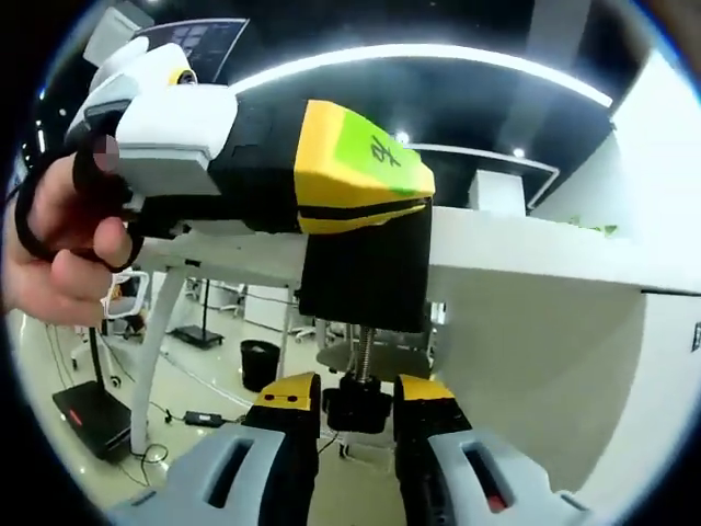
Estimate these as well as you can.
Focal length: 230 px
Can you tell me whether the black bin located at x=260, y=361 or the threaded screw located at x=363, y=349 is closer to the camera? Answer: the threaded screw
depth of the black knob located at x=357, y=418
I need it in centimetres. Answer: 8.8 centimetres
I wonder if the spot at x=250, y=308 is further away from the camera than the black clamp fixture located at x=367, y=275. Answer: yes
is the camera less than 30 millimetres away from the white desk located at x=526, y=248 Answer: no
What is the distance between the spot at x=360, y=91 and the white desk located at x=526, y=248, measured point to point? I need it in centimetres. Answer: 281.7 centimetres
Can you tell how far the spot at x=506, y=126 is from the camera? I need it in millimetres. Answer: 2037 millimetres
